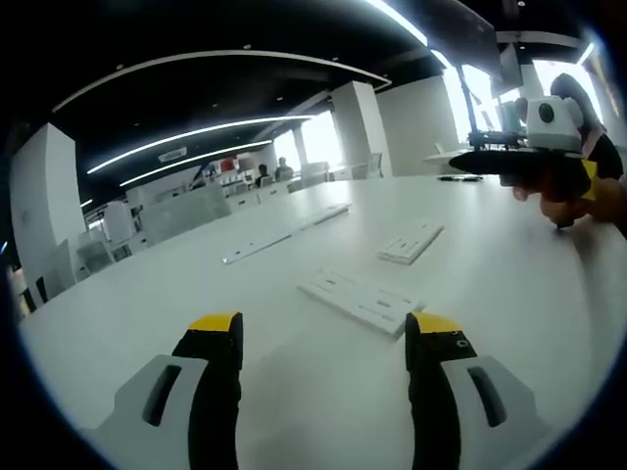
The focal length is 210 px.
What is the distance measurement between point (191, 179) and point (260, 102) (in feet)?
9.247

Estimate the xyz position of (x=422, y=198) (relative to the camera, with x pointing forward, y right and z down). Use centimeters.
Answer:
(46.0, 24.3, -8.0)

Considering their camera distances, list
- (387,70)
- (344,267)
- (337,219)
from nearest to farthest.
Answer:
(344,267) < (337,219) < (387,70)

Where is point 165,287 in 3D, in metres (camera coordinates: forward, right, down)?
(0.300, -0.301, 0.108)

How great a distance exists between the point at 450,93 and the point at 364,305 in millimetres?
4878

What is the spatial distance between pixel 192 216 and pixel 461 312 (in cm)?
113.2

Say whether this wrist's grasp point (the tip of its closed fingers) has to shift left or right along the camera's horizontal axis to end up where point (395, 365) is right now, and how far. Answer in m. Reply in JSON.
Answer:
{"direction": "right", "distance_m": 0.048}

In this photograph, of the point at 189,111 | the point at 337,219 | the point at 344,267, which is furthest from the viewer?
the point at 189,111

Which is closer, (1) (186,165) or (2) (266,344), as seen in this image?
(2) (266,344)

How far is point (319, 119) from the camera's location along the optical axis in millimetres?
5187

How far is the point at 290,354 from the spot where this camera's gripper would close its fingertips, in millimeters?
51

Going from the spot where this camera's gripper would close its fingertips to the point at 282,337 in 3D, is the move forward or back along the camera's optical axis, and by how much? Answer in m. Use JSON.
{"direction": "forward", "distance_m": 0.032}

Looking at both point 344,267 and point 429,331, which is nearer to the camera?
point 429,331

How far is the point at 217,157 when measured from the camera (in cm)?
523.9

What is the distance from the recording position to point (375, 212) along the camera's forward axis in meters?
0.426

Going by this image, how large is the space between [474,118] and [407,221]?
2.612ft

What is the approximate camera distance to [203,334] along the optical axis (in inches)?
3.10

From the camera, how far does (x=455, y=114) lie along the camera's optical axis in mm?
3142

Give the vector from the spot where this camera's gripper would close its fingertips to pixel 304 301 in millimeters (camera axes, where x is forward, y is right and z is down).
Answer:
(77, -17, 21)

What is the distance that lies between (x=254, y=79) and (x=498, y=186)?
3.984m

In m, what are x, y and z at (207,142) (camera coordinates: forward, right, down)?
(4.625, -3.145, -2.403)

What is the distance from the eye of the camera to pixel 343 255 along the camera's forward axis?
27.6cm

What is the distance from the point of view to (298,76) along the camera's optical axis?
3.239 meters

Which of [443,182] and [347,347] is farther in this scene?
[443,182]

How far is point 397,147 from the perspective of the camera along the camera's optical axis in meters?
4.391

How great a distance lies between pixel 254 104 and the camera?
3804 millimetres

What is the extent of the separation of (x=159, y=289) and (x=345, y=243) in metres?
0.364
